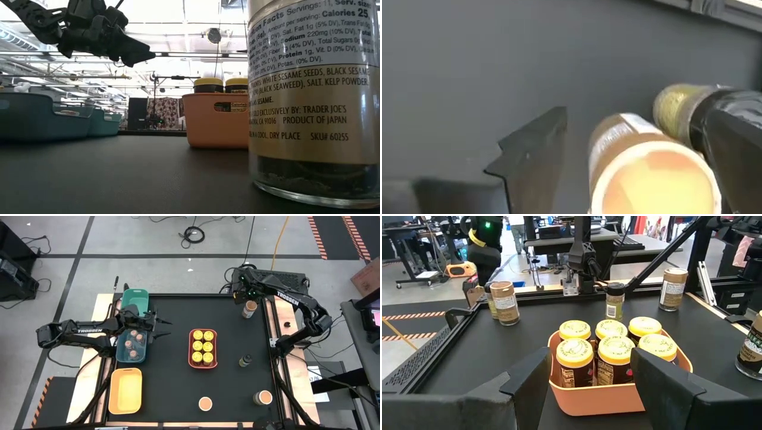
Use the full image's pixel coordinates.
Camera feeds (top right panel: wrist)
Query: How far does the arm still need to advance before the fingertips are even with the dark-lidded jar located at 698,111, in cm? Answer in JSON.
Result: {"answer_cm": 4}
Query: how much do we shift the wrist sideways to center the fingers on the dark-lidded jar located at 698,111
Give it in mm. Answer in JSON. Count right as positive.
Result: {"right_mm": 33}
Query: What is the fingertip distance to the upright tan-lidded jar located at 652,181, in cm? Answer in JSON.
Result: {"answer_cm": 4}
